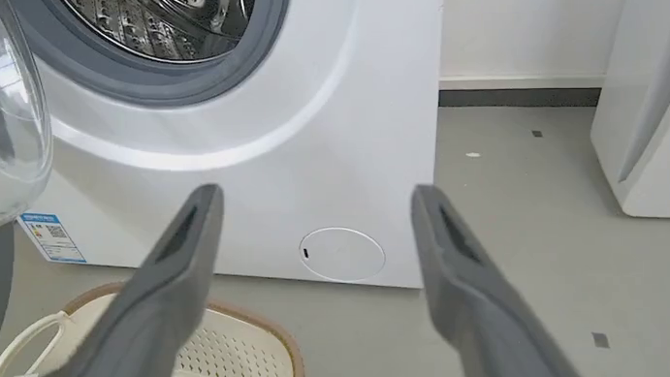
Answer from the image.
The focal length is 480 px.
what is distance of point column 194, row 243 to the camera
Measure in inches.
Around 3.6 inches

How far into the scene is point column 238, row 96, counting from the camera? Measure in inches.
Around 20.1 inches

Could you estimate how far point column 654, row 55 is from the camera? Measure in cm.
Around 63.5 centimetres

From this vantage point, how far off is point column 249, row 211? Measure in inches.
Around 23.8 inches

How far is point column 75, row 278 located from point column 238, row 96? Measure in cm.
Around 48.2 centimetres

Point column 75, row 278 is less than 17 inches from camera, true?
No

